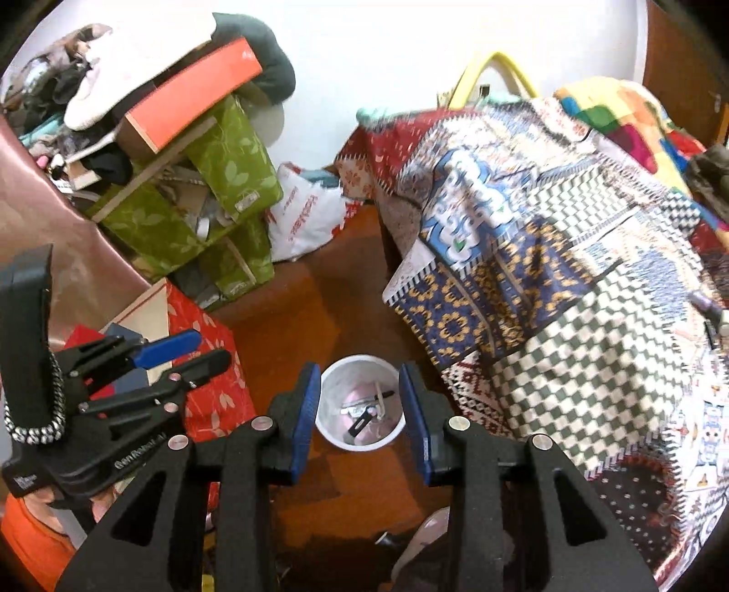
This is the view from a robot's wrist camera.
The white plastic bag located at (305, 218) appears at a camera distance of 85.6 centimetres.
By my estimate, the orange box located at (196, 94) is 31.0 centimetres from the camera.
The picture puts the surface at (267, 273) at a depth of 90.3 centimetres.
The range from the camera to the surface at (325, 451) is 63.1 centimetres.
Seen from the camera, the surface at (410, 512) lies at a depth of 51.7 centimetres.
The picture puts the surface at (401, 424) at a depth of 46.4 centimetres.
